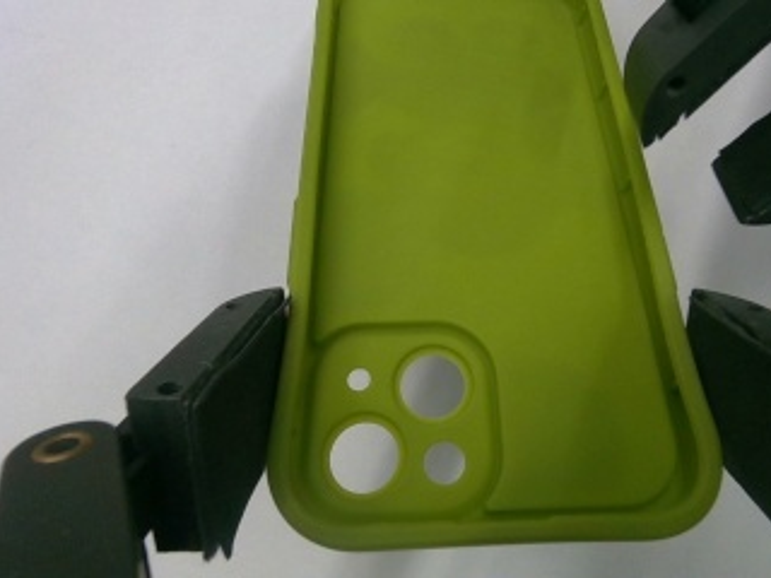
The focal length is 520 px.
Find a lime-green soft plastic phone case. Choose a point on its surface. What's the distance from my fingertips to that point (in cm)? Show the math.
Where the fingertips would meet: pixel (477, 318), depth ≈ 11.2 cm
Lime-green soft plastic phone case: pixel (480, 263), depth ≈ 9.7 cm
Ahead = object depth − fingertip depth = 9.7 − 11.2 = -1.5 cm
Right of the fingertips ≈ -0.1 cm
Down from the fingertips ≈ -1.1 cm
Total distance = √(ahead² + right² + down²) = √((-1.5)² + (-0.1)² + (-1.1)²) = 1.9 cm
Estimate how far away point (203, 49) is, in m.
0.22
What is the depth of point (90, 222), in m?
0.20
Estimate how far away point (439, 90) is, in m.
0.12
